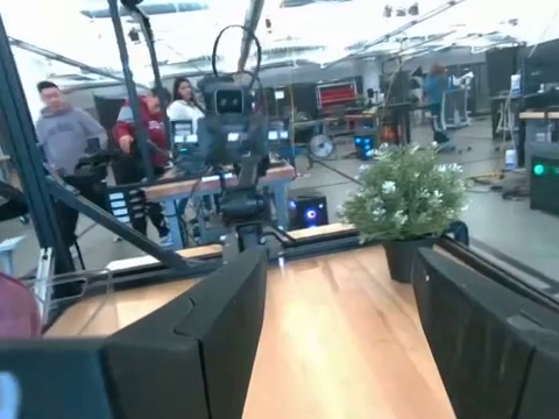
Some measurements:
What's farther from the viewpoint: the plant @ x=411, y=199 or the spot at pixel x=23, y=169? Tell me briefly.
the spot at pixel x=23, y=169
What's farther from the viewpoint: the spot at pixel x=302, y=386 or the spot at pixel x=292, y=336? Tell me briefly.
the spot at pixel x=292, y=336
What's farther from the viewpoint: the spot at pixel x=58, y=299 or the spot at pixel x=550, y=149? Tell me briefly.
the spot at pixel x=550, y=149
